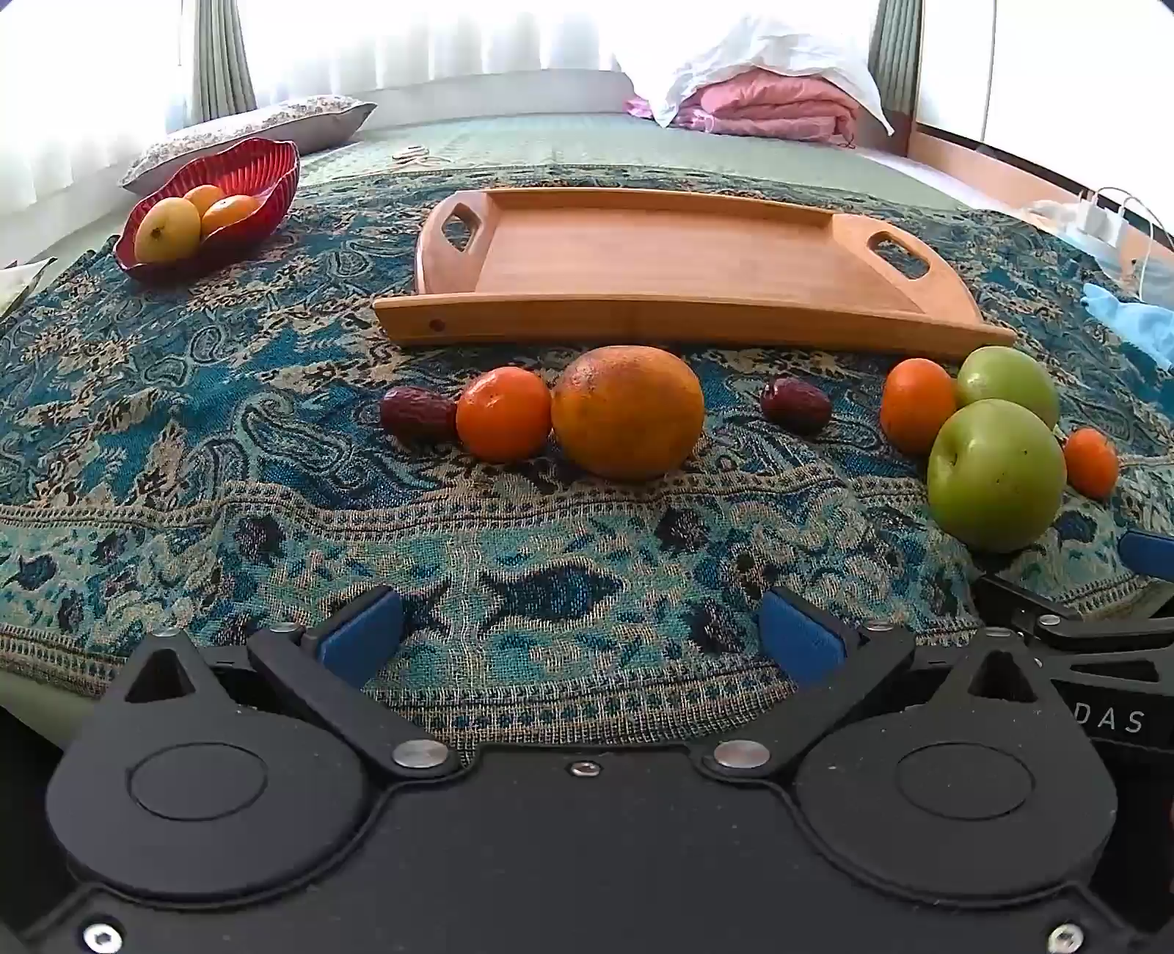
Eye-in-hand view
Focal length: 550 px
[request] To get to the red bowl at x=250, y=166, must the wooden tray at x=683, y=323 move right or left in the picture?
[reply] Left
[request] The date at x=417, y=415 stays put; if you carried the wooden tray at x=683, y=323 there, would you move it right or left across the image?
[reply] Left
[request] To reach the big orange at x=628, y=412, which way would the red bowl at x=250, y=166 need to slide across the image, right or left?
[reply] Right
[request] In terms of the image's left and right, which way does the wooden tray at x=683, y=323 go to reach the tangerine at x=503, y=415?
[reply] Left
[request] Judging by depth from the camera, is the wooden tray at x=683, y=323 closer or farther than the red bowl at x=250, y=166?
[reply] Closer
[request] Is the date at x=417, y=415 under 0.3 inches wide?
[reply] No
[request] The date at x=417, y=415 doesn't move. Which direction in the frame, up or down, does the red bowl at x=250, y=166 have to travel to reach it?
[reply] Down
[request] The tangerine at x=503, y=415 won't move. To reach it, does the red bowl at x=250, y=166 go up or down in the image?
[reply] Down
